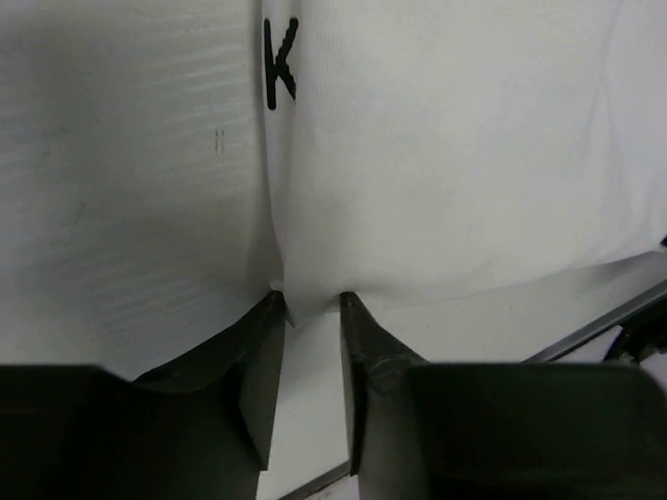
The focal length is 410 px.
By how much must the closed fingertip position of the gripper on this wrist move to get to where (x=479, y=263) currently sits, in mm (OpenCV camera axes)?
(70, -13, 22)

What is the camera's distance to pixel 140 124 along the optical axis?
10.1 cm

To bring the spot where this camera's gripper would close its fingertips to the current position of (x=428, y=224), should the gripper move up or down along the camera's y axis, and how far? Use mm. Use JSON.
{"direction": "up", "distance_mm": 28}

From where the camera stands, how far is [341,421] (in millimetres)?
215

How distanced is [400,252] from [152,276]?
8.5cm

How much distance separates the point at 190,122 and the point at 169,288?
52mm

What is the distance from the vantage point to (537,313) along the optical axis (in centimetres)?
26.2

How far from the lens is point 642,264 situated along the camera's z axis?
0.306 metres

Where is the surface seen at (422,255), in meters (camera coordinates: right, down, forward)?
(0.037, 0.001, 0.156)

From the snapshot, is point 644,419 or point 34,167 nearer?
point 644,419

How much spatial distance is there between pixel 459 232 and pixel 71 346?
139mm

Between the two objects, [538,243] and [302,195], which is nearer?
[302,195]

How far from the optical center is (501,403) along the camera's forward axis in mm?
33

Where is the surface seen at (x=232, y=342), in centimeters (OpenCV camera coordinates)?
(-2.1, 2.0, 9.5)

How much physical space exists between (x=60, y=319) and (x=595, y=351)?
0.387m

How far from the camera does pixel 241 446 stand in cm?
8.0

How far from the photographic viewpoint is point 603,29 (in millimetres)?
153

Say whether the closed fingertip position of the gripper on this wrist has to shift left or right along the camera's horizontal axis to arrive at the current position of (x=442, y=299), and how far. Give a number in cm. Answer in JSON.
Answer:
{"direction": "right", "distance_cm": 5.7}

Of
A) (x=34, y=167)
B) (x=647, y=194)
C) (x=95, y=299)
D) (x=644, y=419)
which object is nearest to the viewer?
(x=644, y=419)

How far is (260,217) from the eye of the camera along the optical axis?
0.130m

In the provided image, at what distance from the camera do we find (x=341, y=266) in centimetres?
14.2

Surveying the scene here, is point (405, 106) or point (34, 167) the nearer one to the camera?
point (34, 167)

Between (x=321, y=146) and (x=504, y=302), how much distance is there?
0.542ft

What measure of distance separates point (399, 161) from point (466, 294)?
78mm

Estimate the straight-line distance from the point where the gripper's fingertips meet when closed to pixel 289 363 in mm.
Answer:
38

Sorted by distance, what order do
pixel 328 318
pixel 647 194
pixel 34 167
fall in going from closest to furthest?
pixel 34 167, pixel 328 318, pixel 647 194

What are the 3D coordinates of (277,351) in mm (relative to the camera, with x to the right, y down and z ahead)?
(-15, 31, 130)
